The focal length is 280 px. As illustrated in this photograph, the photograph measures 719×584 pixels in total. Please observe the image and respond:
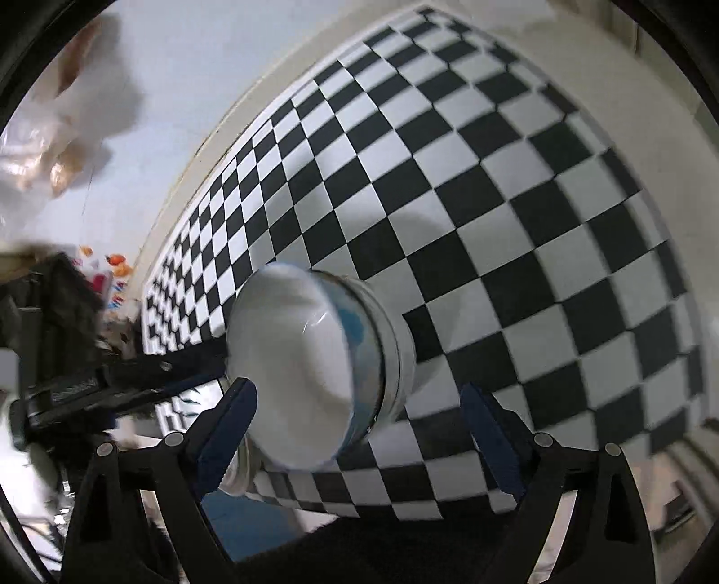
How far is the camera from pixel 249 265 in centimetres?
31.6

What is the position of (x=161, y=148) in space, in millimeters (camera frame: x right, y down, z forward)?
(-336, -267, 328)

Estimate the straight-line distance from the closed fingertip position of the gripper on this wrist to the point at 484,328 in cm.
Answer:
9.9

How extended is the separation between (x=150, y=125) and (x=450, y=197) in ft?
1.49

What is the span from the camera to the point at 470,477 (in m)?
0.17

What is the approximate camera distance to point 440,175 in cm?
19.5

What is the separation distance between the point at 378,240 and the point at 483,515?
24.7 cm

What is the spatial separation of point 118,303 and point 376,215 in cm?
97.5

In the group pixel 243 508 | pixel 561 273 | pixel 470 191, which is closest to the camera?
pixel 561 273

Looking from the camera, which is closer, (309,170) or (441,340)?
(441,340)

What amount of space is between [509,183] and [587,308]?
10.4 cm

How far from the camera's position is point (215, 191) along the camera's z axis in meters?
0.39

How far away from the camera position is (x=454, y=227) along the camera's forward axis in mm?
189

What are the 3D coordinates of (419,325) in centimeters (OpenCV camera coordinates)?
(4.6, 1.6, 20.1)

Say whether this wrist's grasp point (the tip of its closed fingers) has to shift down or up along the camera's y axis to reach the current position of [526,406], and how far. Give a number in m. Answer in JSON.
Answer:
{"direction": "down", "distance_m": 0.033}

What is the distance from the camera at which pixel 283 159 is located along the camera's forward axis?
296mm

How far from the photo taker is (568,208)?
0.468 feet

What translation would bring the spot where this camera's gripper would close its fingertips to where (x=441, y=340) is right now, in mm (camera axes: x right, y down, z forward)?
(59, -11, 63)

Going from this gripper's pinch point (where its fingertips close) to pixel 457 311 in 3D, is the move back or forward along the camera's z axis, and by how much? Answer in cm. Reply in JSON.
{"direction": "forward", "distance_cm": 5.7}

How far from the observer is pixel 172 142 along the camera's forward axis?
13.01 inches

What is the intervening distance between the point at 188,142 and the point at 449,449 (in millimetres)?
555

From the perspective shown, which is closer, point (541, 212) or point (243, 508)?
point (541, 212)

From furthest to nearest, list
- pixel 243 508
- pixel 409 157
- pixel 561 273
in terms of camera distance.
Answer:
pixel 243 508
pixel 409 157
pixel 561 273

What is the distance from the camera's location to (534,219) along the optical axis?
0.515ft

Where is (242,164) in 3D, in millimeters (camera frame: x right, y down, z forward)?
(-169, -207, 346)

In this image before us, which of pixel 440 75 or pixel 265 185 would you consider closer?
pixel 440 75

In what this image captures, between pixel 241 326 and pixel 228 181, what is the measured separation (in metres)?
0.31
